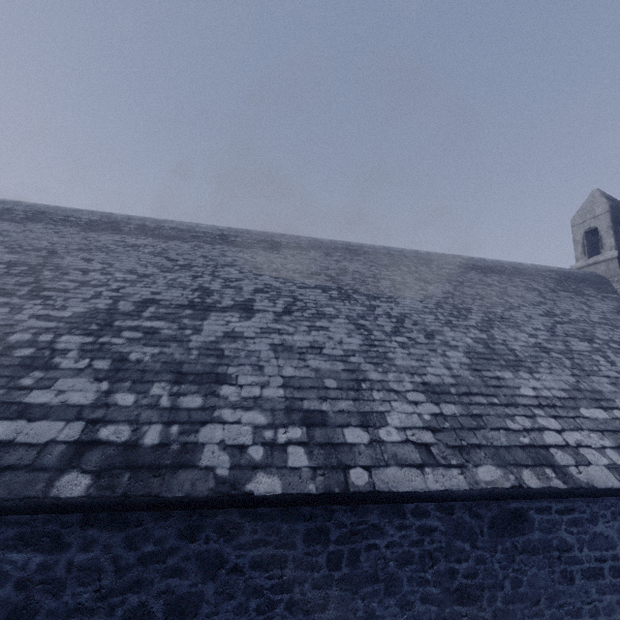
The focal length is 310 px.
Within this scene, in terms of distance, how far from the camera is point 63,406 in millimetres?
4051

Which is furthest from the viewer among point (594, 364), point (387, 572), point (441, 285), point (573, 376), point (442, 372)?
point (441, 285)

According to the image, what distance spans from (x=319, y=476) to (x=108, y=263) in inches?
285

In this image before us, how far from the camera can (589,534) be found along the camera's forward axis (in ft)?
14.4

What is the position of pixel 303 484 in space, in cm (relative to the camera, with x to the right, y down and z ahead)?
(-7, 208, 369)

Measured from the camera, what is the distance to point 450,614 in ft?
12.6

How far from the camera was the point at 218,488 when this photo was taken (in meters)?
3.49

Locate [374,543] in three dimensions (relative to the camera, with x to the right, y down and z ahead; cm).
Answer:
(80, 290, 384)

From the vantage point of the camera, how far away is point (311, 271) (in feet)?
30.0

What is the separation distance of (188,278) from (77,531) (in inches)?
212

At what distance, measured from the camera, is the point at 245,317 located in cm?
648

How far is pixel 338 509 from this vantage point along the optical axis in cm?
385

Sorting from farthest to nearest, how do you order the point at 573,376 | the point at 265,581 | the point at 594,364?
the point at 594,364 > the point at 573,376 > the point at 265,581

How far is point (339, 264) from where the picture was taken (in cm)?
997

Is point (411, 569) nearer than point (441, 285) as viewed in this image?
Yes

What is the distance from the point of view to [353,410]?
4801mm

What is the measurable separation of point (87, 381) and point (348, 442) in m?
3.81

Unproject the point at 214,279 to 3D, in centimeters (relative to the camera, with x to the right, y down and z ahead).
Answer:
(-240, -77, 780)

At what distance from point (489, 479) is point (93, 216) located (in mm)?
12243

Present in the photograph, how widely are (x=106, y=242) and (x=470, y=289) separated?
1097cm

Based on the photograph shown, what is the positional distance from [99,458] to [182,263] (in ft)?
18.7

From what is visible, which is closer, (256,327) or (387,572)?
(387,572)

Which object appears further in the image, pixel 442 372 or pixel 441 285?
pixel 441 285
